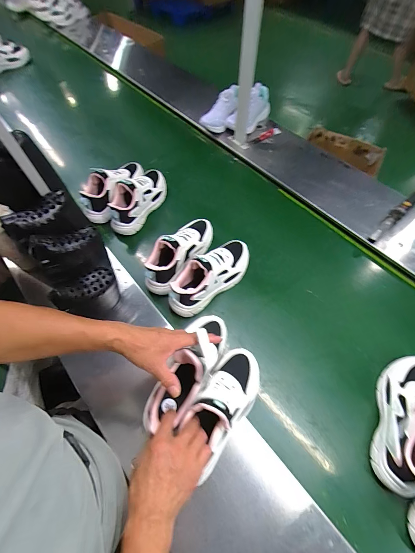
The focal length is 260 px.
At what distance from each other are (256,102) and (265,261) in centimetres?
59.6

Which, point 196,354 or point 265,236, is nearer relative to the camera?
point 196,354

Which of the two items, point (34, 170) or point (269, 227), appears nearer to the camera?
point (34, 170)

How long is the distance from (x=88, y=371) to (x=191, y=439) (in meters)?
0.292

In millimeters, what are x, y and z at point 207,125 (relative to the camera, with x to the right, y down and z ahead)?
(-1, -577, 995)

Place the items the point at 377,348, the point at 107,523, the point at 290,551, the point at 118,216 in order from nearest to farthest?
1. the point at 107,523
2. the point at 290,551
3. the point at 377,348
4. the point at 118,216

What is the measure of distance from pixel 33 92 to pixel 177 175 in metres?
0.896

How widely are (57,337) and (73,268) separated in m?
0.258

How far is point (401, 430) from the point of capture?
1.538 feet

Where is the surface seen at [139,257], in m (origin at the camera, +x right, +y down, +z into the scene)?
(-0.222, -0.061, 0.858)

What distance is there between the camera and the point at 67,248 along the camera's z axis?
0.537m

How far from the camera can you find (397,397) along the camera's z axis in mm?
518

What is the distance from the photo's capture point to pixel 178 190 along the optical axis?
906mm

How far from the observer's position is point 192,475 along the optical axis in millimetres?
373

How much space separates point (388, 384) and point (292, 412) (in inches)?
8.26

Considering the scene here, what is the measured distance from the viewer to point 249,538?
1.436 ft

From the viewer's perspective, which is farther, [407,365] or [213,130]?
[213,130]

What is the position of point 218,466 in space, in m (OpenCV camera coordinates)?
(0.020, 0.350, 0.479)

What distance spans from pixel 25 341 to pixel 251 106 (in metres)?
0.944

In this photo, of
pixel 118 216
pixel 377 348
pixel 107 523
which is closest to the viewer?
pixel 107 523

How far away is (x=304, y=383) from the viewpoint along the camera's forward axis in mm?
577

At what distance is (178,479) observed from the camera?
359 millimetres

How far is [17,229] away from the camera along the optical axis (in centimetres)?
52.5
